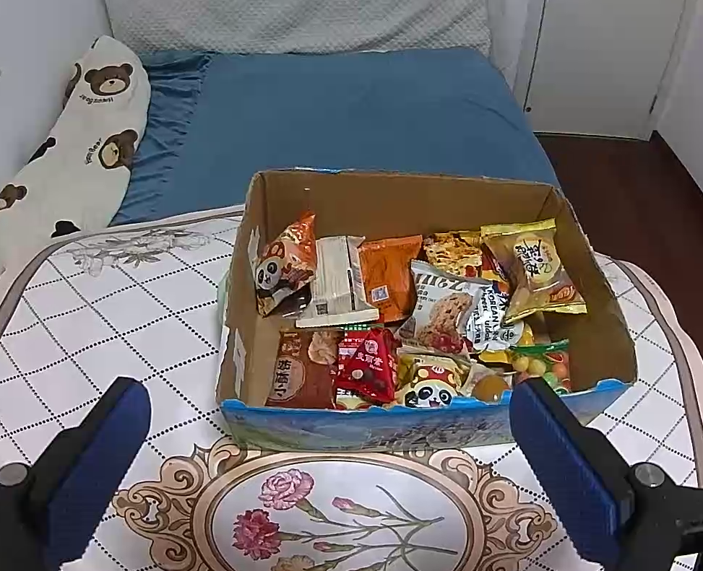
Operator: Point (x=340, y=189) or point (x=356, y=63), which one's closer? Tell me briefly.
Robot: Should be point (x=340, y=189).
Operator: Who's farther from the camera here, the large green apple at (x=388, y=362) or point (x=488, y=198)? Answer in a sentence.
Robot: This image doesn't seem to have a large green apple in it.
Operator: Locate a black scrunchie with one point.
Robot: This image doesn't seem to have a black scrunchie in it.
